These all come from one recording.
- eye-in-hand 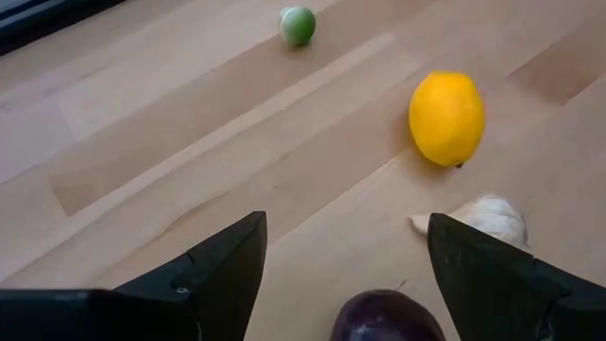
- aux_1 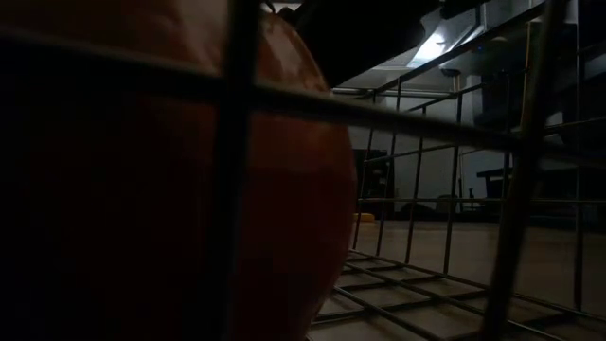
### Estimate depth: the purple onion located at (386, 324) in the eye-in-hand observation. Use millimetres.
178 mm

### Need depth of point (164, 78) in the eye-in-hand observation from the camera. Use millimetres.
268 mm

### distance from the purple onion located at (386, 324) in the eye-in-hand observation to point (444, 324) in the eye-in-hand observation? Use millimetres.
66 mm

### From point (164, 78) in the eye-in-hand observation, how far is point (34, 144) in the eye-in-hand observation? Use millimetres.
102 mm

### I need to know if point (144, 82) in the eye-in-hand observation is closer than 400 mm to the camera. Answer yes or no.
yes

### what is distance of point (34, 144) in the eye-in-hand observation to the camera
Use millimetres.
247 mm

